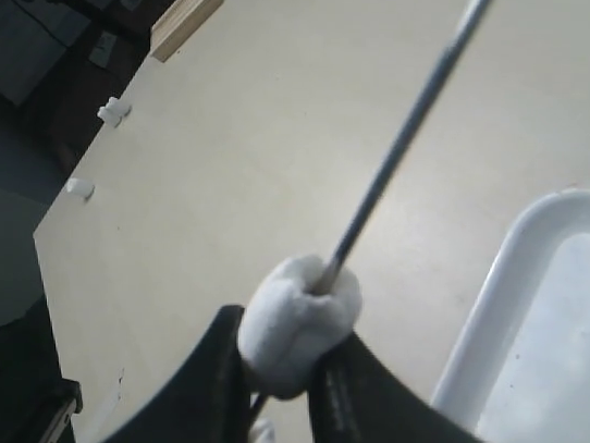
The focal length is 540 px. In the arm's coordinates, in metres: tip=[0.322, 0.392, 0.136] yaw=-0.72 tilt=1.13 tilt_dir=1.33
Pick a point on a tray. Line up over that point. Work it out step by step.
Tray: pixel (531, 381)
Spot straight below the gripper: (537, 437)
Offset right in the image ≈ 0.003 m
Offset up in the image ≈ 0.021 m
Image right, in the arm's axes = (cos(yaw), sin(yaw)) = (cos(-0.72), sin(-0.72)) = (0.752, -0.659)
Image up, in the arm's axes = (-sin(yaw), cos(yaw)) = (0.659, 0.752)
Move = offset right · image right + offset up · image up = 0.003 · (0.752, -0.659) + 0.021 · (0.659, 0.752) = (0.016, 0.014) m
Goal = tip + move = (0.322, 0.392) + (0.016, 0.014) = (0.338, 0.406) m
Distance to move = √(0.016² + 0.014²) = 0.021 m
Lined up before moving (within 0.02 m)? 0.021 ≥ 0.02, so no
